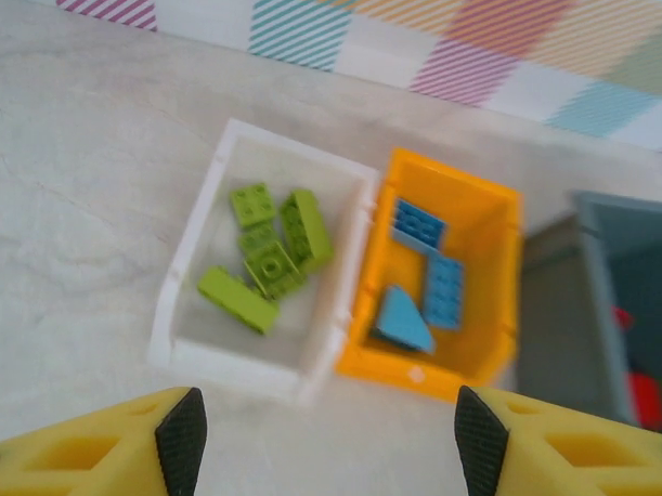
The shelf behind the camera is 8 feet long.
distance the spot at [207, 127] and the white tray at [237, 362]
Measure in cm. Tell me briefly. Approximately 22.0 cm.
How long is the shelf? 8 feet
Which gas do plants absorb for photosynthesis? Carbon dioxide
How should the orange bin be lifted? Keep it level so nothing spills.
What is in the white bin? Green toy bricks are in the white bin.
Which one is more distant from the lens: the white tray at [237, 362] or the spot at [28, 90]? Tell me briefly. The spot at [28, 90] sits farther back.
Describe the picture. Toy building bricks are sorted into bins on a pale surface, with yellow and black gripper fingers at the bottom edge.
